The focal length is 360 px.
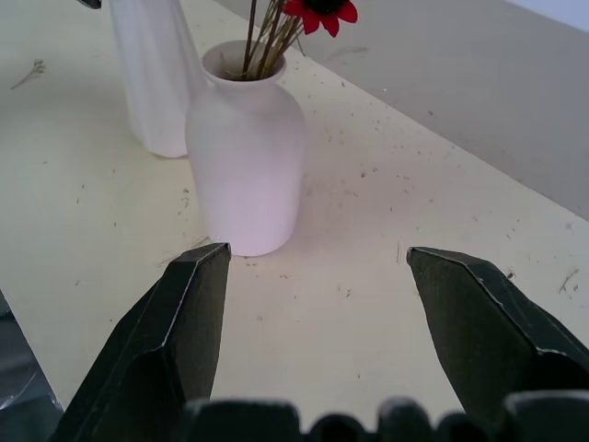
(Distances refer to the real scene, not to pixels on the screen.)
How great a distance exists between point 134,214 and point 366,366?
0.219 meters

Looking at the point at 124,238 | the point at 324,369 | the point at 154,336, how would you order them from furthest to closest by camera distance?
the point at 124,238
the point at 324,369
the point at 154,336

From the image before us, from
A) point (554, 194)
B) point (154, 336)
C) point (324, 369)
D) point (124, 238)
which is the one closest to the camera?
point (154, 336)

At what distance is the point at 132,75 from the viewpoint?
0.286m

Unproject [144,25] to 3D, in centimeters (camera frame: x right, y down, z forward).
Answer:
(-10.4, -13.7, 25.5)

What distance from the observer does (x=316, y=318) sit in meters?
0.261

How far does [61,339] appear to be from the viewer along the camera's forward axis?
239mm

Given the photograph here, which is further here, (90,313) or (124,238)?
(124,238)

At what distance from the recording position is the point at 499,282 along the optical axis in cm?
7.1

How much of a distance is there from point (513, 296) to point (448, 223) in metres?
0.280

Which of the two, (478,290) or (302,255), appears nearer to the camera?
(478,290)

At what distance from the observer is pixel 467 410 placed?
0.244ft

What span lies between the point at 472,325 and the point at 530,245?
305mm

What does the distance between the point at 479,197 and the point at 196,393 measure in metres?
0.352

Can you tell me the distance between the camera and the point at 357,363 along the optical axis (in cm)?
24.3

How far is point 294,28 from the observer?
0.590 feet

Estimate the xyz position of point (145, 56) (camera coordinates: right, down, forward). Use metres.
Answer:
(-0.109, -0.122, 0.271)

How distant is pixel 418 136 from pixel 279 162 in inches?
9.51

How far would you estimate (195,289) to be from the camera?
0.237ft

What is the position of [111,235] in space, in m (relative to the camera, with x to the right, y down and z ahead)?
(-0.144, 0.012, 0.292)

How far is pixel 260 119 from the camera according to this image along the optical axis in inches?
7.86

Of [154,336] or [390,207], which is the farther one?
[390,207]

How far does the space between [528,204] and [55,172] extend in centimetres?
44.7
